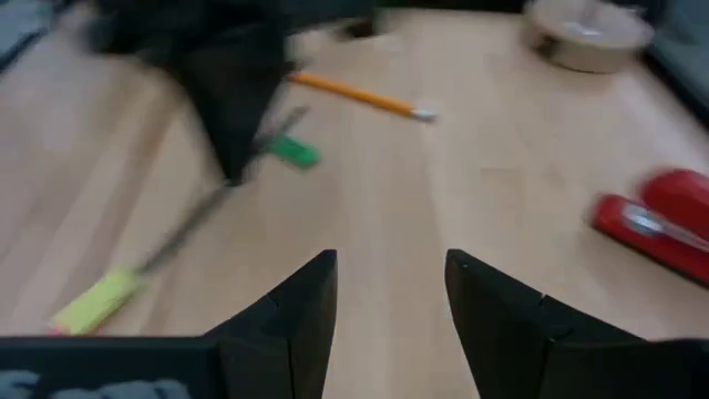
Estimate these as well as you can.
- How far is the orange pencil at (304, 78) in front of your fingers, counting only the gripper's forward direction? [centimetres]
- The orange pencil at (304, 78): 31 cm.
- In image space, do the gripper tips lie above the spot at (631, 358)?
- Yes.
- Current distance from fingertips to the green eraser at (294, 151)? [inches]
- Estimated at 9 in.
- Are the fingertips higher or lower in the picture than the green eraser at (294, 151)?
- The fingertips are lower in the picture.
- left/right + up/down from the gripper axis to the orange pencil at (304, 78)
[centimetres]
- Move 7 cm to the left and 4 cm up.
